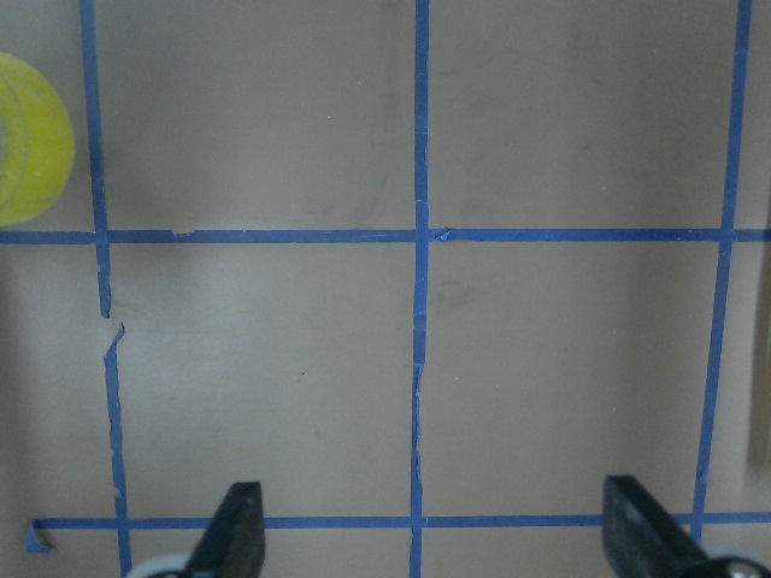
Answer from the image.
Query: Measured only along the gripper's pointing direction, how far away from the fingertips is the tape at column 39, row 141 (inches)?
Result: Along the gripper's pointing direction, the tape at column 39, row 141 lies ahead of the fingertips by 7.9 in.
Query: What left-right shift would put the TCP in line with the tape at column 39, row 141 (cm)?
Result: Lining my fingers up with the tape at column 39, row 141 takes a sideways move of 22.9 cm left.
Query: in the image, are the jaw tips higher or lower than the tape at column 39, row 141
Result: In the image, the jaw tips appear lower than the tape at column 39, row 141.
